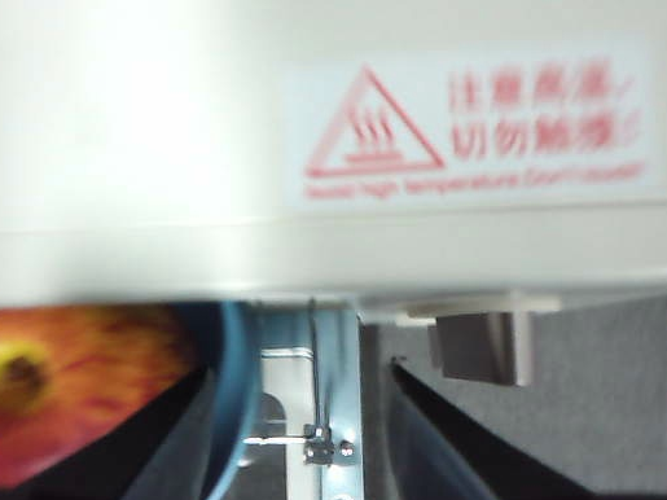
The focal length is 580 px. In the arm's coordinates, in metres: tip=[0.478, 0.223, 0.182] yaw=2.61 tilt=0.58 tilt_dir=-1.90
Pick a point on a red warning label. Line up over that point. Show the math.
Red warning label: at (474, 132)
Spot straight below the gripper: (338, 380)
Error right in the picture ≈ 0.032 m
Error up in the picture ≈ 0.038 m
Picture right, in the arm's axes = (cos(yaw), sin(yaw)) = (cos(2.61), sin(2.61)) = (-0.862, 0.507)
Picture up, in the arm's axes = (-sin(yaw), cos(yaw)) = (-0.507, -0.862)
Move = error right * picture right + error up * picture up = 0.032 * (-0.862, 0.507) + 0.038 * (-0.507, -0.862) = (-0.047, -0.017) m
Goal = tip + move = (0.478, 0.223) + (-0.047, -0.017) = (0.431, 0.206) m
Length of the move = sqrt((-0.047)^2 + (-0.017)^2) = 0.050 m
Already lined up (within 0.02 m)? 0.050 >= 0.02, so no
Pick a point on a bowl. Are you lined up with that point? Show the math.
Bowl: at (235, 411)
Spot straight below the gripper: (338, 380)
Error right in the picture ≈ -0.024 m
Error up in the picture ≈ -0.010 m
Picture right, in the arm's axes = (cos(yaw), sin(yaw)) = (cos(2.61), sin(2.61)) = (-0.862, 0.507)
Picture up, in the arm's axes = (-sin(yaw), cos(yaw)) = (-0.507, -0.862)
Move = error right * picture right + error up * picture up = -0.024 * (-0.862, 0.507) + (-0.010) * (-0.507, -0.862) = (0.026, -0.004) m
Goal = tip + move = (0.478, 0.223) + (0.026, -0.004) = (0.504, 0.219) m
Length of the move = sqrt(0.026^2 + (-0.004)^2) = 0.026 m
Lined up (within 0.02 m)? 0.026 >= 0.02, so no
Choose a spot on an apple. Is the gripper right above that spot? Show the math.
Apple: at (47, 391)
Spot straight below the gripper: (338, 380)
Error right in the picture ≈ -0.070 m
Error up in the picture ≈ -0.004 m
Picture right, in the arm's axes = (cos(yaw), sin(yaw)) = (cos(2.61), sin(2.61)) = (-0.862, 0.507)
Picture up, in the arm's axes = (-sin(yaw), cos(yaw)) = (-0.507, -0.862)
Move = error right * picture right + error up * picture up = -0.070 * (-0.862, 0.507) + (-0.004) * (-0.507, -0.862) = (0.062, -0.032) m
Goal = tip + move = (0.478, 0.223) + (0.062, -0.032) = (0.540, 0.191) m
Length of the move = sqrt(0.062^2 + (-0.032)^2) = 0.070 m
Lined up (within 0.02 m)? 0.070 >= 0.02, so no
